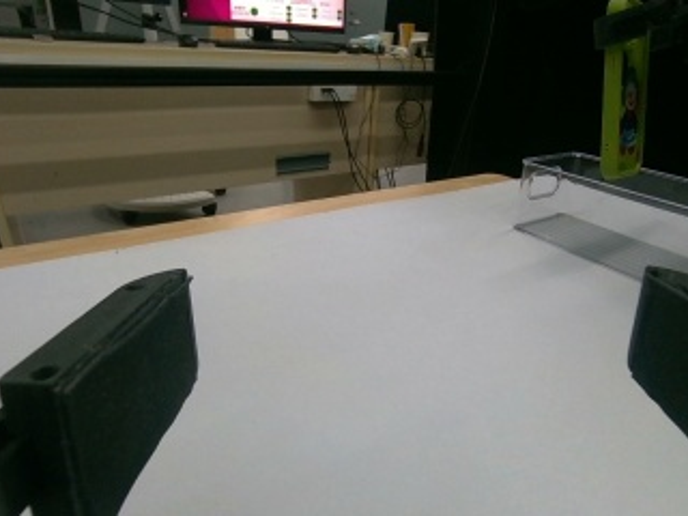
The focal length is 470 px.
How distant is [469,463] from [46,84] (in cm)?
104.8

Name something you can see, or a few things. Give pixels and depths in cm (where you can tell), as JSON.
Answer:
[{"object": "tray", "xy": [658, 194]}, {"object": "case", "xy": [624, 97], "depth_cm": 39.4}]

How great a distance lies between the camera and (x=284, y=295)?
35.1cm

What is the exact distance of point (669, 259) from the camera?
424mm

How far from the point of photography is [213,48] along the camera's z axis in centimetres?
137.8

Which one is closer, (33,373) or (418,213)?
(33,373)

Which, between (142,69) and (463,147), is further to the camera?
(463,147)

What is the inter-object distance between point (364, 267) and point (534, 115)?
112.1 centimetres

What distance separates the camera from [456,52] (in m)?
1.479

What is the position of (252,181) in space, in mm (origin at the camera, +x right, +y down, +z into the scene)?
(-308, -259, 1598)

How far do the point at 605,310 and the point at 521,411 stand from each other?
0.149m

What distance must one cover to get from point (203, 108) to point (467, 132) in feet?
2.749

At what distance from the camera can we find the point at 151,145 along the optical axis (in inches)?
54.43

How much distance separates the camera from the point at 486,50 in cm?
138.2

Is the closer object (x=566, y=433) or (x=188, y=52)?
(x=566, y=433)

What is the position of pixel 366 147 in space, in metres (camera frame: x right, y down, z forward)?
(0.088, -0.420, 1.772)

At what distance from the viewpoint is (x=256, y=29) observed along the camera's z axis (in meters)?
1.797

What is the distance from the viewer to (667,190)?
0.432 m
